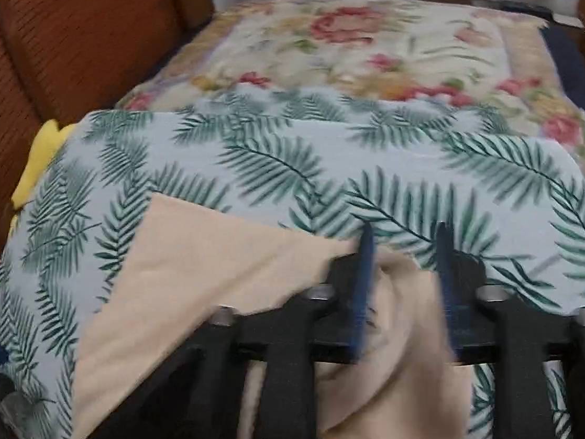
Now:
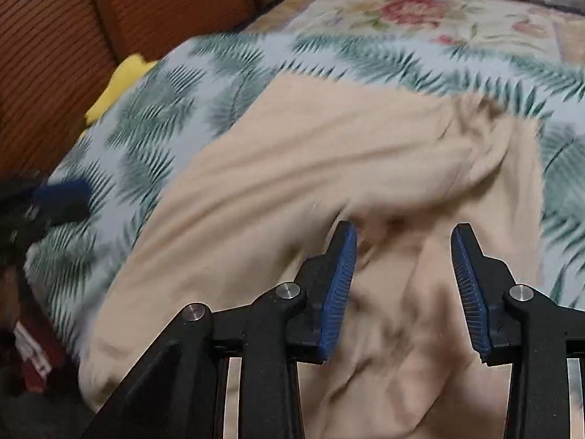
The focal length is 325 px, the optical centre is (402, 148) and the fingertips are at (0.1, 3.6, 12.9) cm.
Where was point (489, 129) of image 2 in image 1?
[394, 302]
